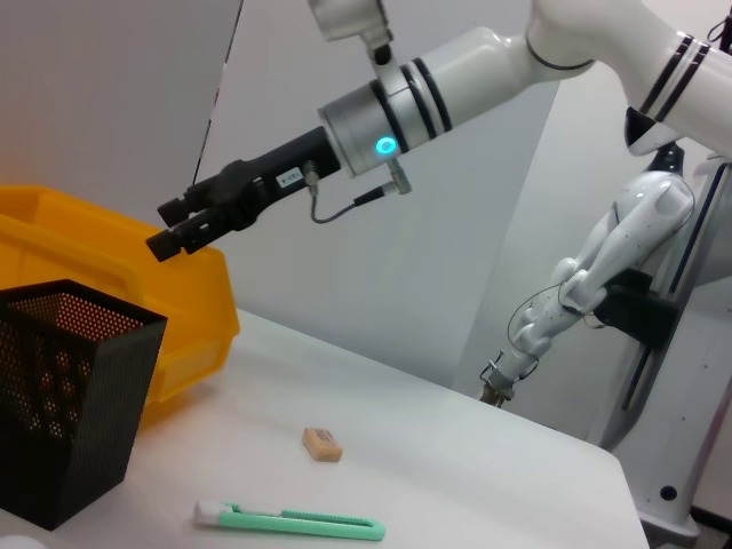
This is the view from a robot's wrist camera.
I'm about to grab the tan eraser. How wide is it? About 2.7 cm.
